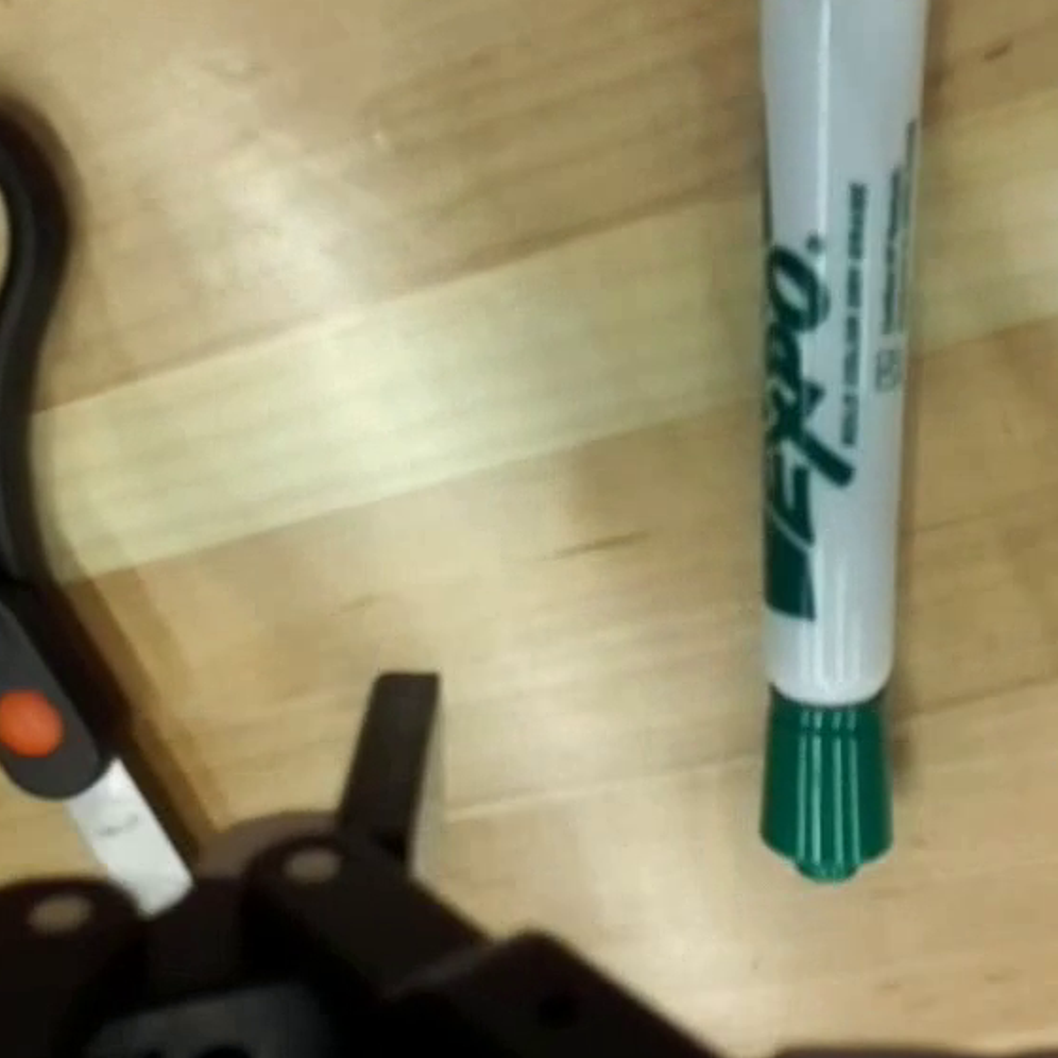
I'm about to grab the green cap. How wide is it? Give it in m. Answer: 0.017 m.
camera to the green cap distance pls
Give it in m. Answer: 0.187 m.
